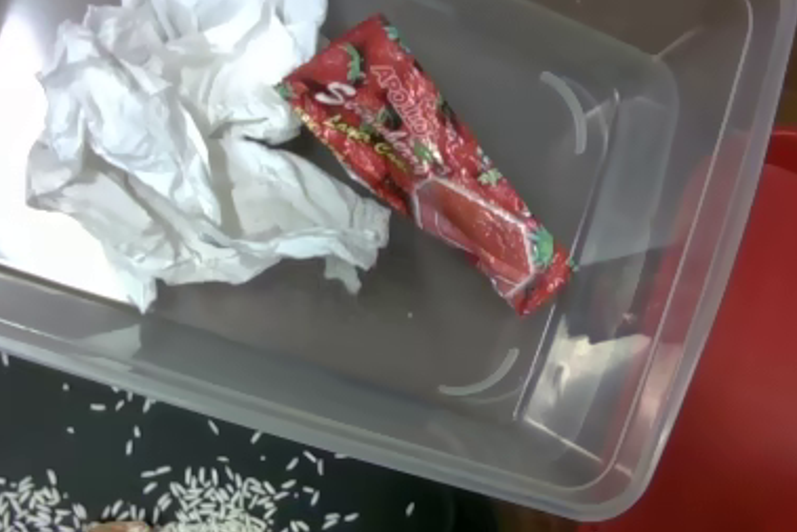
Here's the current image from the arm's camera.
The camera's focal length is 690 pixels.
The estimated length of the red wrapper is 13.2 centimetres.
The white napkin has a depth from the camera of 24.3 centimetres.
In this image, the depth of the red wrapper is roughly 27.2 centimetres.
